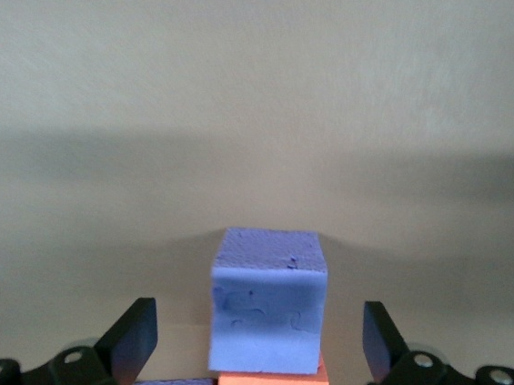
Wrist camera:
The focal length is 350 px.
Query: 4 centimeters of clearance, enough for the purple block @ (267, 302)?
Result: no
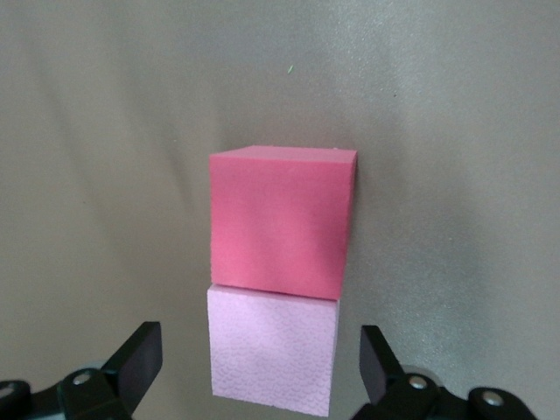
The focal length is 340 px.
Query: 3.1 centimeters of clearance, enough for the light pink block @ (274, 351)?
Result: no
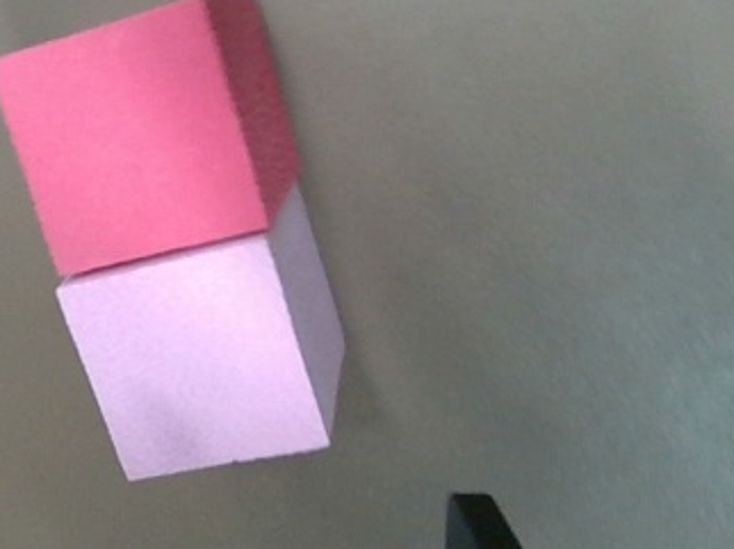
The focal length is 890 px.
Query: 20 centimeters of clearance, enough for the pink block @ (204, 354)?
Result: yes
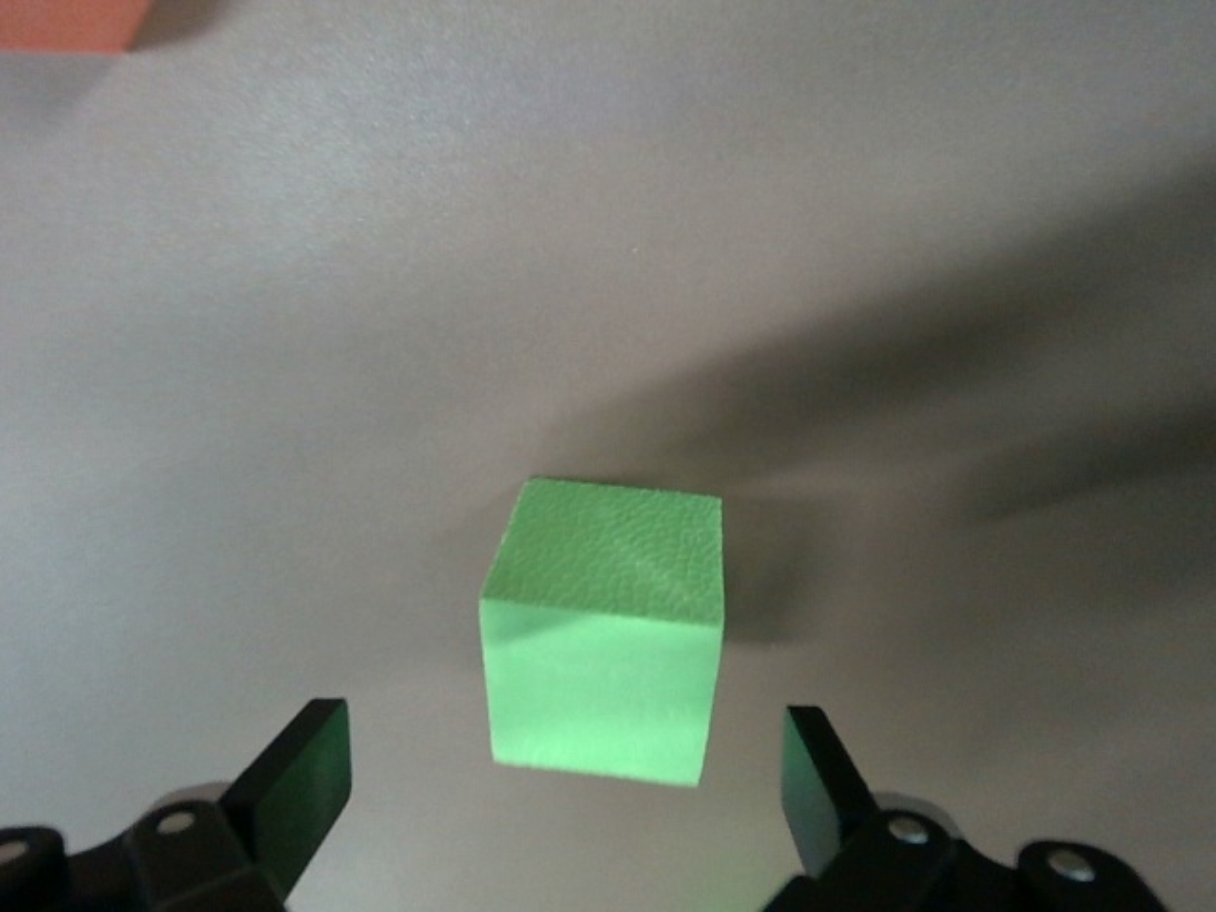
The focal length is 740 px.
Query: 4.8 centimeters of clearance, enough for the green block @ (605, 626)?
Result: no
